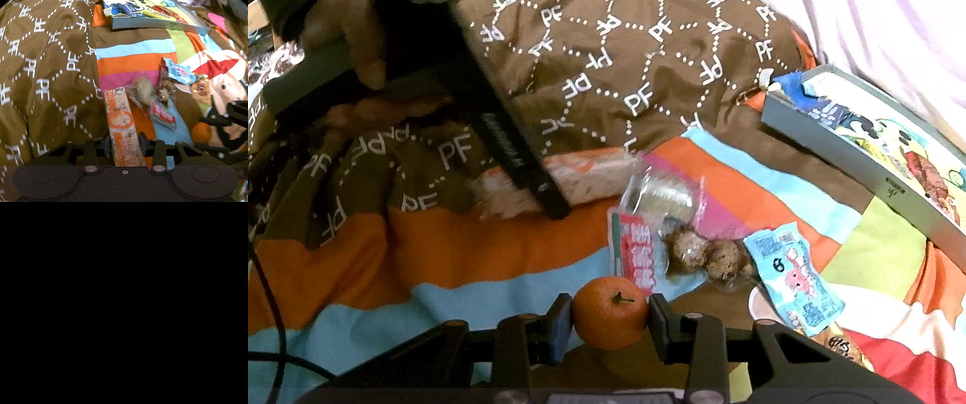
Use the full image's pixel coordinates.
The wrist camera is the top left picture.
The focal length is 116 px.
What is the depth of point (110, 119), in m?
0.15
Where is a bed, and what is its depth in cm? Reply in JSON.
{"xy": [131, 65], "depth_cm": 22.6}
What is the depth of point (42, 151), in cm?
12.7
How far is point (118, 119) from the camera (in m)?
0.14
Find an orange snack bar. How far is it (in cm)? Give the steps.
Pixel: (120, 119)
Endpoints: (109, 132), (134, 125)
Apparent size = √((134 - 109)² + (132 - 125)²) = 26 px
Real size ≈ 3.2 cm
Distance from the camera = focal length · real size / apparent size = 116 · 3.2 / 26 = 14.3 cm
